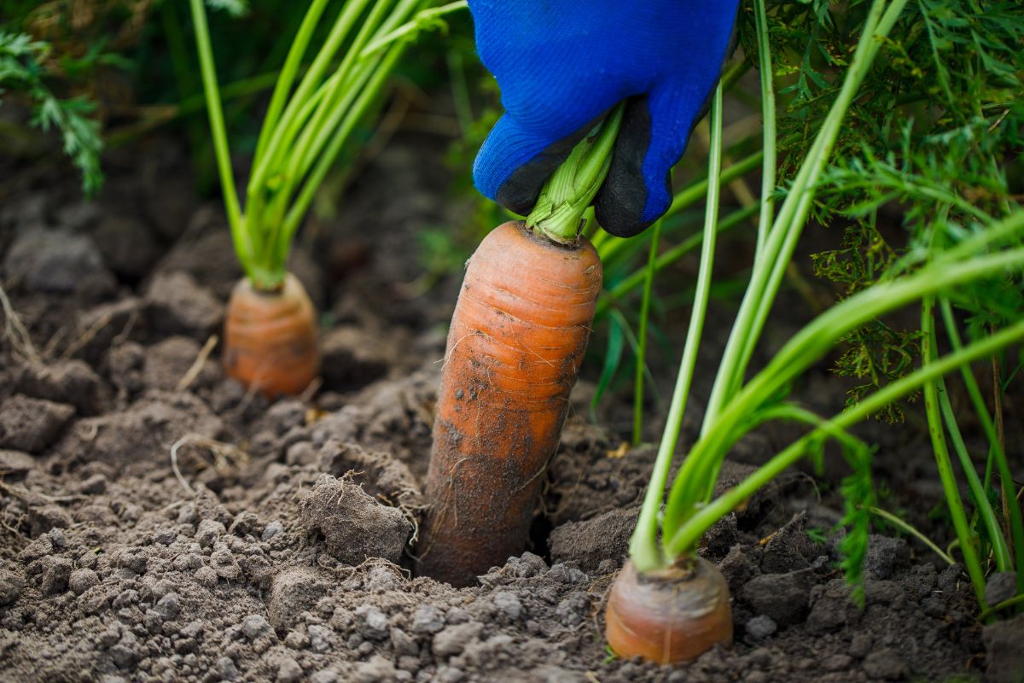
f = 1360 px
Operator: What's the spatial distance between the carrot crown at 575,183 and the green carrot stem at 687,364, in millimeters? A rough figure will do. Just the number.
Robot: 75
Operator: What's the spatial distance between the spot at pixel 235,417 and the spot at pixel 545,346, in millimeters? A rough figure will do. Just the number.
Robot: 171
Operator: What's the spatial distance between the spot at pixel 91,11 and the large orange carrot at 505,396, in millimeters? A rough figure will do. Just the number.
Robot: 273
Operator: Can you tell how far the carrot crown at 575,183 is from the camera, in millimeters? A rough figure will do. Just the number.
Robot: 452
